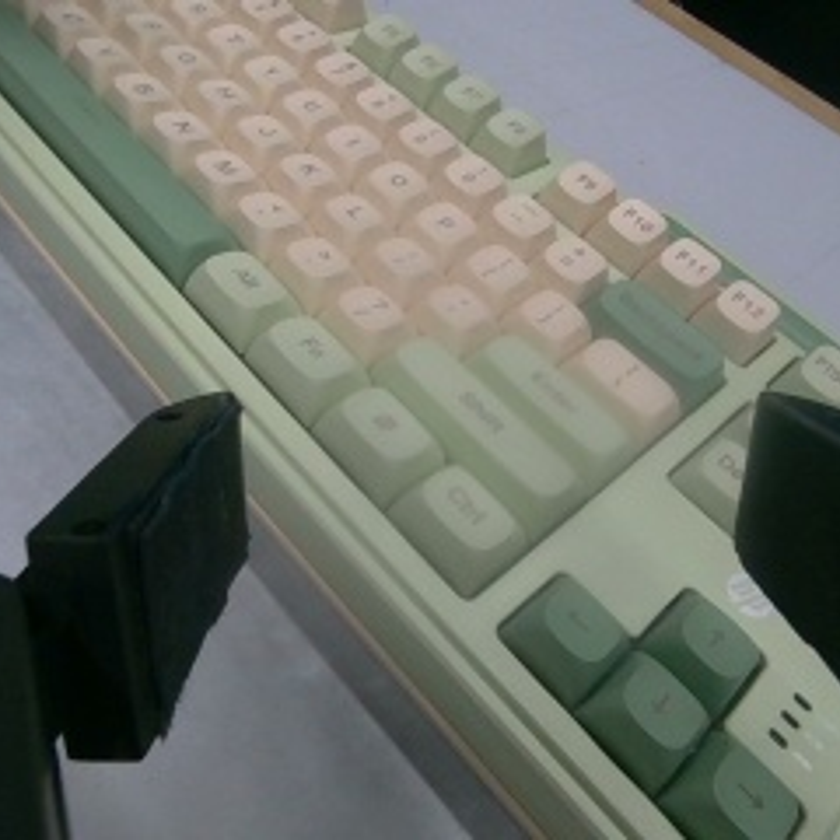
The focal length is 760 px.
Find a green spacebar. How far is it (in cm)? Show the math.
Pixel: (152, 204)
Edges: (57, 150), (103, 107)
Size in pixels = √((103 - 57)² + (150 - 107)²) = 63 px
Real size ≈ 1.6 cm
Distance from the camera = focal length × real size / size in pixels = 760 × 1.6 / 63 = 19.3 cm
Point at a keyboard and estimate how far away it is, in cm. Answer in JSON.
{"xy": [327, 232], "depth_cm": 18.8}
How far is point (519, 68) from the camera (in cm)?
34.2
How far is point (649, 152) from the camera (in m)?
0.32
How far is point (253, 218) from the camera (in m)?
0.18
